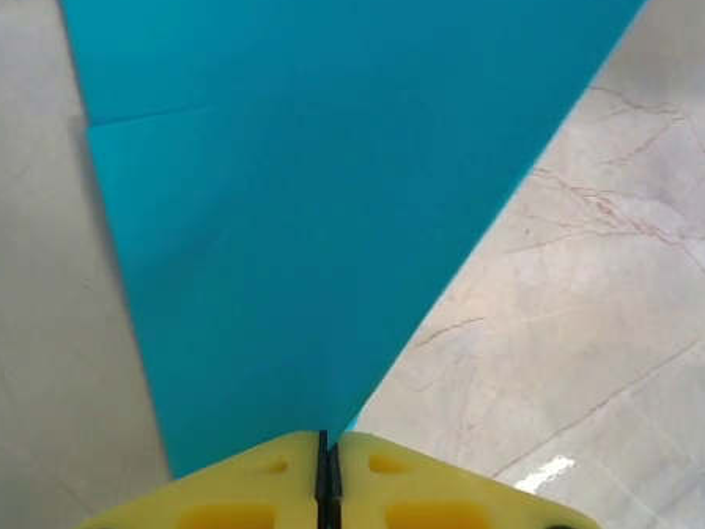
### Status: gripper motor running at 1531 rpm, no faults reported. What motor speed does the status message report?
1531 rpm

### Hey, which is nearer the camera, the point at (677, 268) or the point at (392, 103)?
The point at (392, 103).

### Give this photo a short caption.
Yellow gripper at a folded teal sheet

### How far from the point at (348, 134) is the point at (516, 244)?
2.1 in.

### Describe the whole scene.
A flat teal sheet, which could be paper or cloth, lies on a pale marble-patterned surface with reddish-brown veins. The sheet narrows towards the bottom, where the tips of two yellow gripper fingers meet at its edge. A small bright reflection shows on the surface at the lower right.

### Please determine how far apart the point at (677, 268) and the point at (545, 440) are.
2.8 in.

